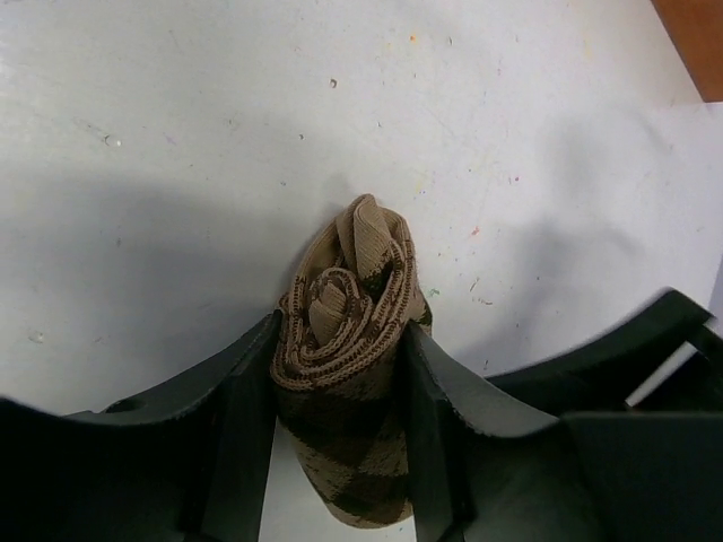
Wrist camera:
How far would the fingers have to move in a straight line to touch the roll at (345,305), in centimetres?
1.5 cm
